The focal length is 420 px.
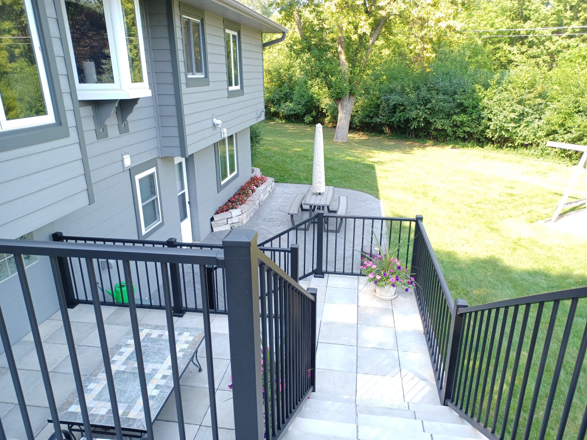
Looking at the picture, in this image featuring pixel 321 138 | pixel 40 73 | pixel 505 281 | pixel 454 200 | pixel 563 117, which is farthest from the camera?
pixel 563 117

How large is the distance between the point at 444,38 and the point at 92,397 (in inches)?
779

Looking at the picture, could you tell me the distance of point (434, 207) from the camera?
10708 millimetres

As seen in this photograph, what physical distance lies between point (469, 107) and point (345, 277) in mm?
15090

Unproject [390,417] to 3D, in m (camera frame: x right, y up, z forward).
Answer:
(0.77, -1.57, 3.30)

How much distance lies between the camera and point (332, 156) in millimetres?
16764

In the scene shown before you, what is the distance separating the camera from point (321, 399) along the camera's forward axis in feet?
12.4

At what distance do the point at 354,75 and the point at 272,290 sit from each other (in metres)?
18.4

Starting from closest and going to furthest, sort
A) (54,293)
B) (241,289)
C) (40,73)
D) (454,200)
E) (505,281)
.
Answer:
(241,289)
(40,73)
(54,293)
(505,281)
(454,200)

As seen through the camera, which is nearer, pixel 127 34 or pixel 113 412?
pixel 113 412

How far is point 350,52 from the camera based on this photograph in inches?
745

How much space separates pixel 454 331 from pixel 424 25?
17.4m

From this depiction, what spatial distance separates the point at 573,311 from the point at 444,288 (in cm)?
197

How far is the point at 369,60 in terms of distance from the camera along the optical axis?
18903mm

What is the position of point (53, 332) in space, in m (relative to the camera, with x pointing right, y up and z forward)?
(-2.71, -1.27, 4.71)

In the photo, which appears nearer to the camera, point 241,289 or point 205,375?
point 241,289

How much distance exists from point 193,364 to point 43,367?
9.78ft

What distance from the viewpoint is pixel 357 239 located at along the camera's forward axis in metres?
8.69

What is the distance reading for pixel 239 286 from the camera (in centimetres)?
120

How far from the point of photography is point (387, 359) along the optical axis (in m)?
4.48

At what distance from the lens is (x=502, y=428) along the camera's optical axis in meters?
2.50

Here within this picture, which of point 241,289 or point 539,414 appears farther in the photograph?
point 539,414

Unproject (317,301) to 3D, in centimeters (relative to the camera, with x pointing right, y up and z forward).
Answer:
(33, -112, 569)
